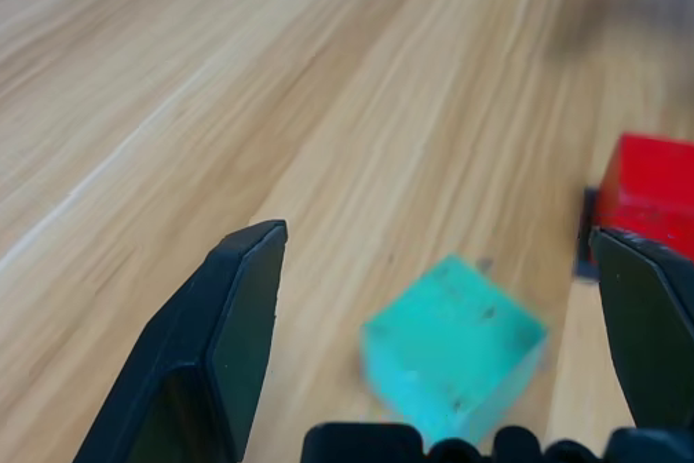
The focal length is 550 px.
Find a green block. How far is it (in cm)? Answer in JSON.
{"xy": [450, 353], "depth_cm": 15.3}
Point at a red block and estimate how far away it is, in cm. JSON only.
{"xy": [665, 192], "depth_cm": 19.5}
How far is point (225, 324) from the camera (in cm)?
8.4
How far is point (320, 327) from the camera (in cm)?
20.3
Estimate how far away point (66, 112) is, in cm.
29.7
